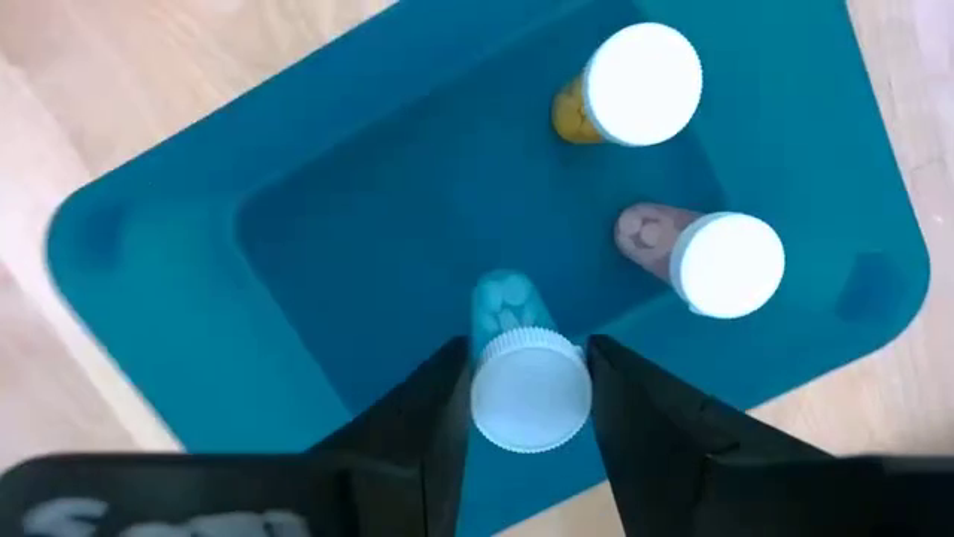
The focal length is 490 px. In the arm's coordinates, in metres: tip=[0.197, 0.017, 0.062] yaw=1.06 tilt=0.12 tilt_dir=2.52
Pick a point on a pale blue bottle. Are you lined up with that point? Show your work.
Pale blue bottle: pixel (520, 366)
Where the gripper would land: (526, 353)
Error right in the image: about -0.002 m
Error up in the image: about 0.001 m
Image right, in the arm's axes = (cos(yaw), sin(yaw)) = (cos(1.06), sin(1.06)) = (0.489, 0.872)
Image up, in the arm's axes = (-sin(yaw), cos(yaw)) = (-0.872, 0.489)
Move = error right * image right + error up * image up = -0.002 * (0.489, 0.872) + 0.001 * (-0.872, 0.489) = (-0.002, -0.001) m
Goal = tip + move = (0.197, 0.017) + (-0.002, -0.001) = (0.195, 0.016) m
Length of the move = sqrt((-0.002)^2 + (-0.001)^2) = 0.002 m
Lined up (within 0.02 m)? 0.002 < 0.02, so yes
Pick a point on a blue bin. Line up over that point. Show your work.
Blue bin: pixel (181, 284)
Where the gripper would land: (526, 353)
Error right in the image: about -0.097 m
Error up in the image: about 0.006 m
Image right, in the arm's axes = (cos(yaw), sin(yaw)) = (cos(1.06), sin(1.06)) = (0.489, 0.872)
Image up, in the arm's axes = (-sin(yaw), cos(yaw)) = (-0.872, 0.489)
Move = error right * image right + error up * image up = -0.097 * (0.489, 0.872) + 0.006 * (-0.872, 0.489) = (-0.053, -0.082) m
Goal = tip + move = (0.197, 0.017) + (-0.053, -0.082) = (0.144, -0.065) m
Length of the move = sqrt((-0.053)^2 + (-0.082)^2) = 0.098 m
Lined up before moving (within 0.02 m)? 0.098 >= 0.02, so no
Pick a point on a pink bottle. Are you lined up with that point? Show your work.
Pink bottle: pixel (701, 257)
Where the gripper would land: (526, 353)
Error right in the image: about 0.043 m
Error up in the image: about 0.019 m
Image right, in the arm's axes = (cos(yaw), sin(yaw)) = (cos(1.06), sin(1.06)) = (0.489, 0.872)
Image up, in the arm's axes = (-sin(yaw), cos(yaw)) = (-0.872, 0.489)
Move = error right * image right + error up * image up = 0.043 * (0.489, 0.872) + 0.019 * (-0.872, 0.489) = (0.004, 0.047) m
Goal = tip + move = (0.197, 0.017) + (0.004, 0.047) = (0.201, 0.064) m
Length of the move = sqrt(0.004^2 + 0.047^2) = 0.047 m
Lined up (within 0.02 m)? 0.047 >= 0.02, so no
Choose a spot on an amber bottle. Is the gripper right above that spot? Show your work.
Amber bottle: pixel (626, 90)
Where the gripper would land: (526, 353)
Error right in the image: about 0.023 m
Error up in the image: about 0.057 m
Image right, in the arm's axes = (cos(yaw), sin(yaw)) = (cos(1.06), sin(1.06)) = (0.489, 0.872)
Image up, in the arm's axes = (-sin(yaw), cos(yaw)) = (-0.872, 0.489)
Move = error right * image right + error up * image up = 0.023 * (0.489, 0.872) + 0.057 * (-0.872, 0.489) = (-0.038, 0.048) m
Goal = tip + move = (0.197, 0.017) + (-0.038, 0.048) = (0.159, 0.065) m
Length of the move = sqrt((-0.038)^2 + 0.048^2) = 0.061 m
Lined up (within 0.02 m)? 0.061 >= 0.02, so no
